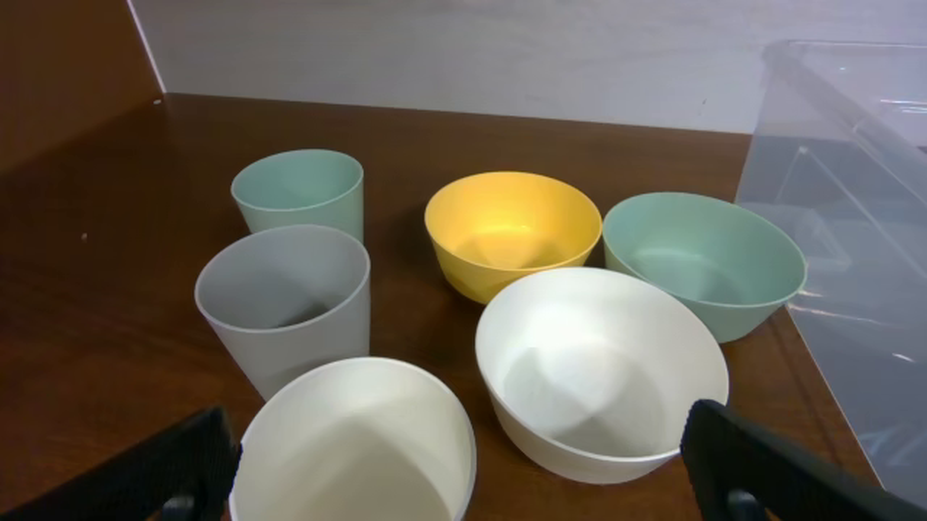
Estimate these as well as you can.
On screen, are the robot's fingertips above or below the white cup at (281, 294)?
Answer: below
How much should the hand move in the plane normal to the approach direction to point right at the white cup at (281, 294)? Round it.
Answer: left: 10 cm; down: 6 cm
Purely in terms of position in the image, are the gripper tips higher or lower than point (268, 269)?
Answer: lower
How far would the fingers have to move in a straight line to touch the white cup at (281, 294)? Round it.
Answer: 19 cm
